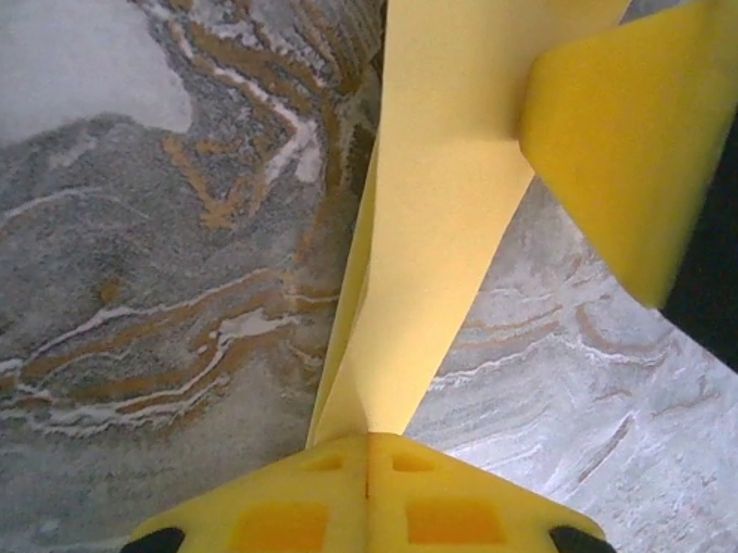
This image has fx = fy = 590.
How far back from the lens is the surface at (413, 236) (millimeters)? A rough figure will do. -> The camera is 88 mm from the surface at (413, 236).
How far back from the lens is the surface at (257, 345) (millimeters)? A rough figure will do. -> The camera is 78 mm from the surface at (257, 345).
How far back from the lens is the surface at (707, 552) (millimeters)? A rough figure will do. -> The camera is 240 mm from the surface at (707, 552).
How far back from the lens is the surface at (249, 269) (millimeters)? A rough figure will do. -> The camera is 73 mm from the surface at (249, 269).
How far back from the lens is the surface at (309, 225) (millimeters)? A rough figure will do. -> The camera is 77 mm from the surface at (309, 225).
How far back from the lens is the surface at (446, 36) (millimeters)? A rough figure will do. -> The camera is 81 mm from the surface at (446, 36).
